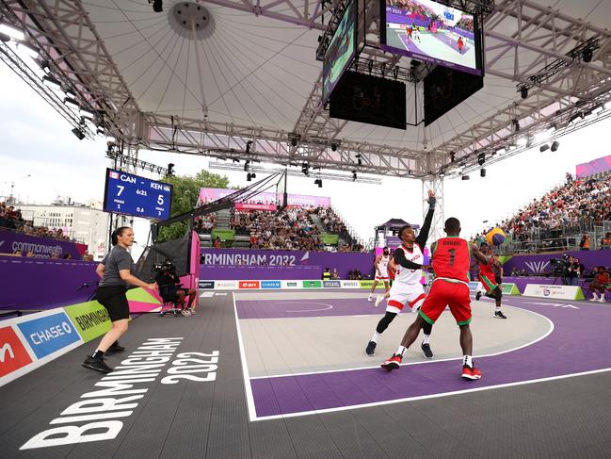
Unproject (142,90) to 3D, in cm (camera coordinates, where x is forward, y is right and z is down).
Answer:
(1545, -766, -651)

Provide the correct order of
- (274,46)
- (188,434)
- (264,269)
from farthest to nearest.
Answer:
(264,269) → (274,46) → (188,434)

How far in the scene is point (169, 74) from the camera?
46.7ft

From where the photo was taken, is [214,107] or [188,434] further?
[214,107]

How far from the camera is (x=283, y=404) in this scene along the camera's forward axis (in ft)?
10.2

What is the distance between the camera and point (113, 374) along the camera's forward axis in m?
3.96

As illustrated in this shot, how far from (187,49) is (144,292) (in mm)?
9371

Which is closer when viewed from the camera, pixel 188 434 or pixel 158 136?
pixel 188 434

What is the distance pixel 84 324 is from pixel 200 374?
3287mm

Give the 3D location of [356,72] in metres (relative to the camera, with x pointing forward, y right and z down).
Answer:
(11.59, 1.79, -5.55)

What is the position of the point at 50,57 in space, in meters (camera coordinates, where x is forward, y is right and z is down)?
(11.69, -9.08, -6.09)

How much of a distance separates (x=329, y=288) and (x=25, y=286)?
14735mm

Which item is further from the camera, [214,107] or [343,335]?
[214,107]

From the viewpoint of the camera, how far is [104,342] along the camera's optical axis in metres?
4.10

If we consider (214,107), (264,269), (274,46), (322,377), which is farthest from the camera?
(264,269)

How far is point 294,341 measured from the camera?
5934mm

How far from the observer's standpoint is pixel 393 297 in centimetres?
501

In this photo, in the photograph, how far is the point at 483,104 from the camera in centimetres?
1620

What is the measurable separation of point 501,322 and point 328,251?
682 inches

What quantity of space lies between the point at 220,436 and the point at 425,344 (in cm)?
338

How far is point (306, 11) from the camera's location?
977 centimetres

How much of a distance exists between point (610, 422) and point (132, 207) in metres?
13.8

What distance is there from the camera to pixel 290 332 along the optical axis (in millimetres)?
6809
